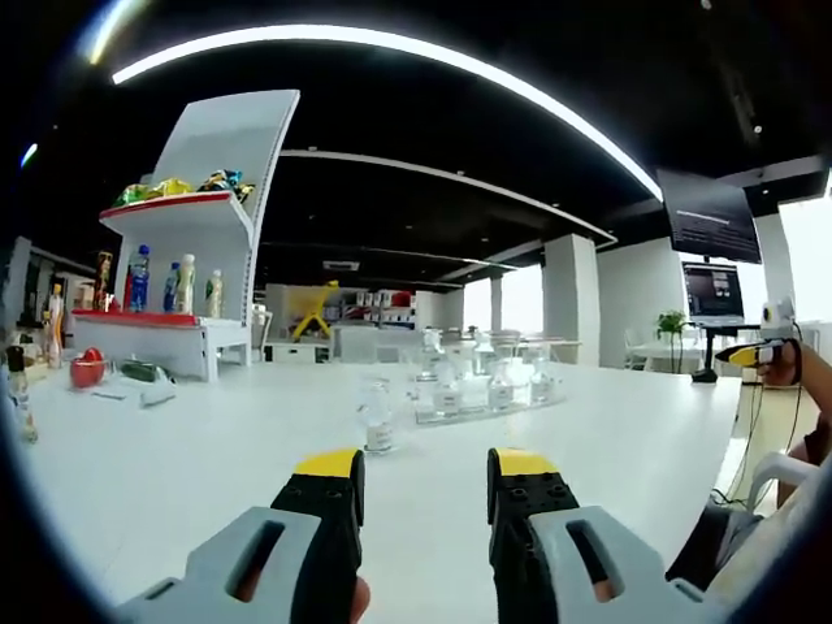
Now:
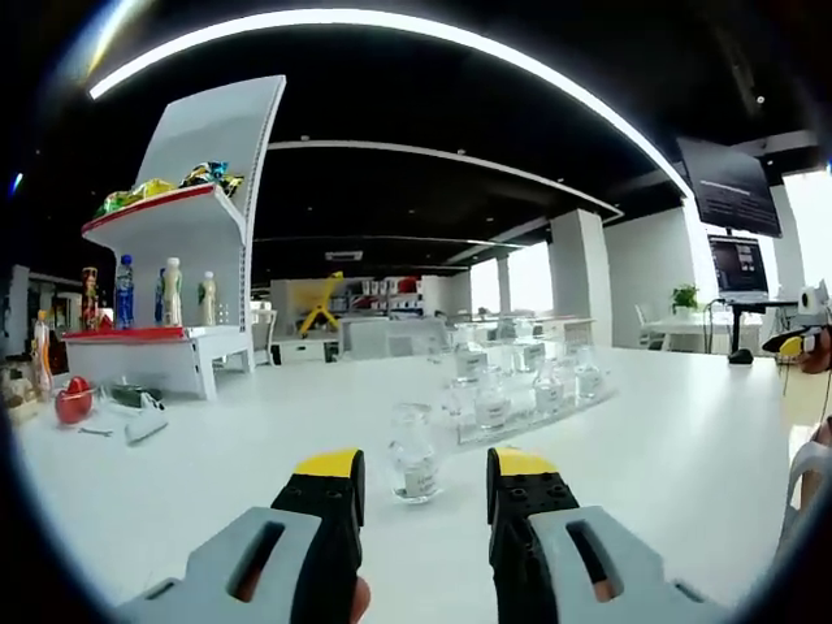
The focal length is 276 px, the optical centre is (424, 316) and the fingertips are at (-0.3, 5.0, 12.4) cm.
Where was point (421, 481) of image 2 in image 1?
[378, 435]
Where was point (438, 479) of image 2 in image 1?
[395, 438]
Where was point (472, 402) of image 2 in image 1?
[432, 393]
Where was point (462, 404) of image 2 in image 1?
[422, 394]
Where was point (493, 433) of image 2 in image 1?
[446, 418]
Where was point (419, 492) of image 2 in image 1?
[377, 444]
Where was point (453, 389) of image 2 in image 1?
[416, 382]
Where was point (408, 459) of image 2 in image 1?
[371, 423]
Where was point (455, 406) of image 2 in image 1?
[416, 394]
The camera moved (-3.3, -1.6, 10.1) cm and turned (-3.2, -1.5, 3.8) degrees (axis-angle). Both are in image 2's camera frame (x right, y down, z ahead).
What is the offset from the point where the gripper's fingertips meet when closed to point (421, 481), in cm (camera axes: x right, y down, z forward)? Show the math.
Same point in image 1: (378, 435)
Lens distortion: too large to triangulate
Estimated depth ≈ 21.0 cm
Right of the camera ≈ -0.2 cm
Down from the camera ≈ 14.5 cm
Offset = (right, down, depth) - fingertips = (-0.2, 14.5, 21.0) - (-0.3, 5.0, 12.4) = (0.1, 9.5, 8.6) cm
Between the fingers? no
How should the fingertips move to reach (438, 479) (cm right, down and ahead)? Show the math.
Same point in image 1: (395, 438)
Lens distortion: too large to triangulate
Estimated depth ≈ 25.3 cm
Right of the camera ≈ 1.5 cm
Down from the camera ≈ 17.1 cm
Offset = (right, down, depth) - fingertips = (1.5, 17.1, 25.3) - (-0.3, 5.0, 12.4) = (1.8, 12.1, 12.9) cm
Between the fingers? no
